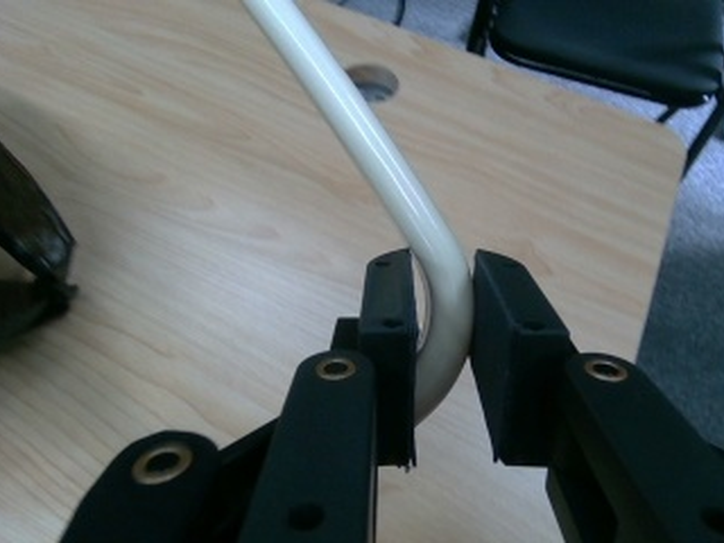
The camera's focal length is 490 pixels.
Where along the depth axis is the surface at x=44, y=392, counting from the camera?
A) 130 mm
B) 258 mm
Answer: B
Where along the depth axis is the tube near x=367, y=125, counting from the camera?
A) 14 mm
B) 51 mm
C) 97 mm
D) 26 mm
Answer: C
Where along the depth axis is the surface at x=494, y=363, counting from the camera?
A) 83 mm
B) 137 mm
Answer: A
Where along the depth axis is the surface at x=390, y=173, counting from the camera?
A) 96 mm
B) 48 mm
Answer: A
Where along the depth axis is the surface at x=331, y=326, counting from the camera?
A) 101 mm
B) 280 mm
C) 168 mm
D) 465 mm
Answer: B
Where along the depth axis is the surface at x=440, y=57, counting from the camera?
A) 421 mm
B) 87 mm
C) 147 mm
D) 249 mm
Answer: A
